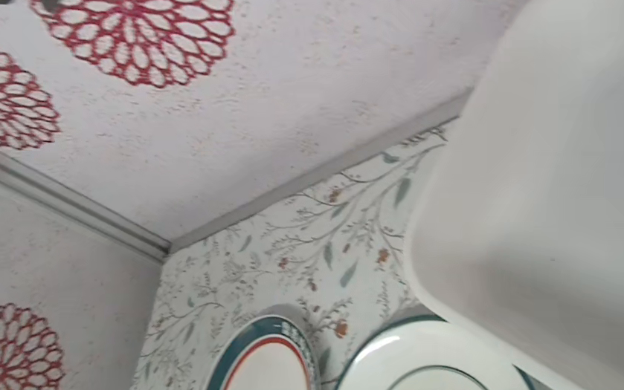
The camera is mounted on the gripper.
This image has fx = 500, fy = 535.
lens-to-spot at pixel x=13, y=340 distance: 66.6 cm.
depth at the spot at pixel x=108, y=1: 47.1 cm.
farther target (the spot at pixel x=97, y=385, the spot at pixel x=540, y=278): The spot at pixel x=97, y=385.
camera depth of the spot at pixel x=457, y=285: 36.6 cm.
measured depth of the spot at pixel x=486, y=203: 38.9 cm.
